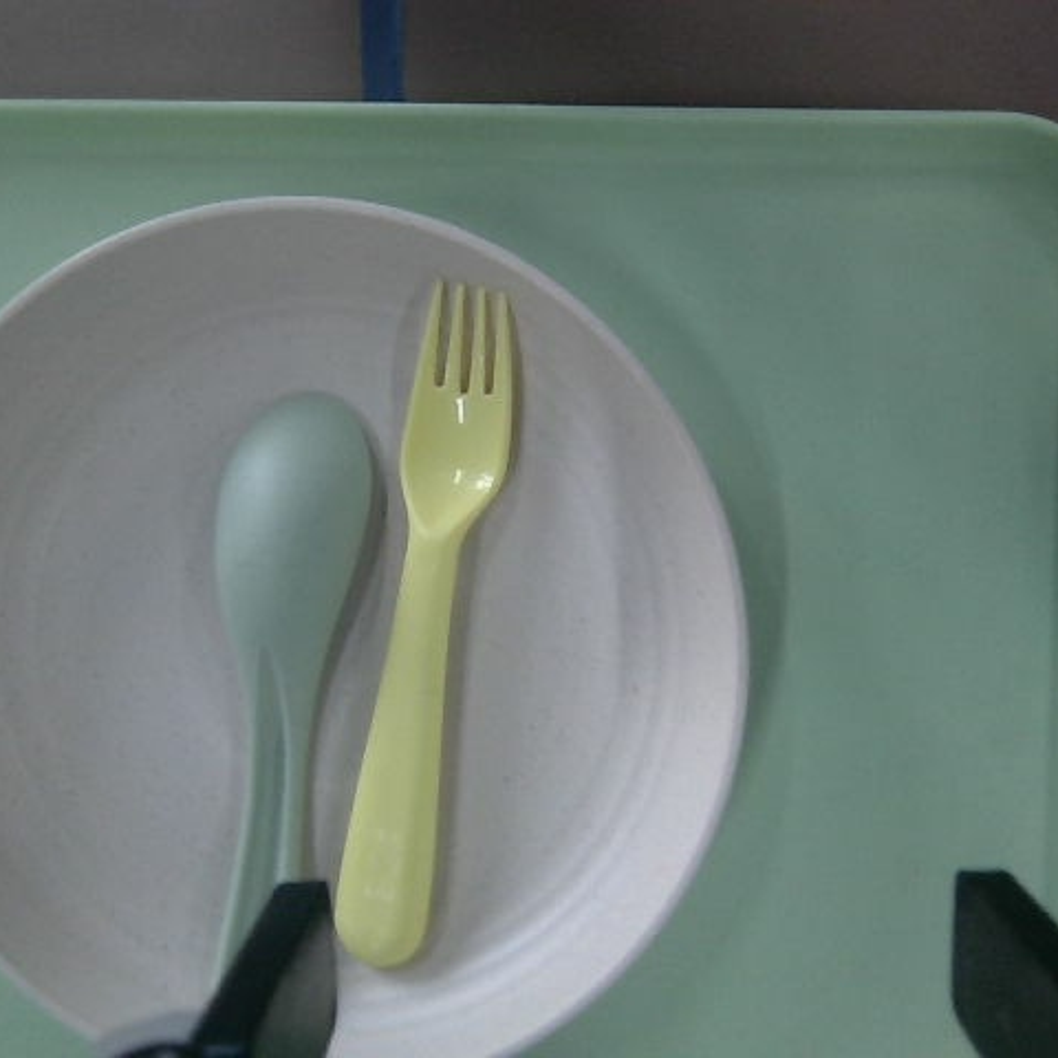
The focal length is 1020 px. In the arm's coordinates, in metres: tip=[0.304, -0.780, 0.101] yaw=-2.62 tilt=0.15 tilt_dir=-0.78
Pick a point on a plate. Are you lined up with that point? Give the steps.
Plate: at (54, 693)
Going straight down, the gripper lands at: (629, 794)
Offset right in the image ≈ -0.140 m
Offset up in the image ≈ 0.026 m
Image right, in the arm's axes = (cos(yaw), sin(yaw)) = (cos(-2.62), sin(-2.62)) = (-0.867, -0.498)
Image up, in the arm's axes = (-sin(yaw), cos(yaw)) = (0.498, -0.867)
Move = offset right · image right + offset up · image up = -0.140 · (-0.867, -0.498) + 0.026 · (0.498, -0.867) = (0.134, 0.047) m
Target = tip + move = (0.304, -0.780) + (0.134, 0.047) = (0.438, -0.733) m
Distance to move = √(0.134² + 0.047²) = 0.142 m
Lined up (within 0.02 m)? 0.142 ≥ 0.02, so no
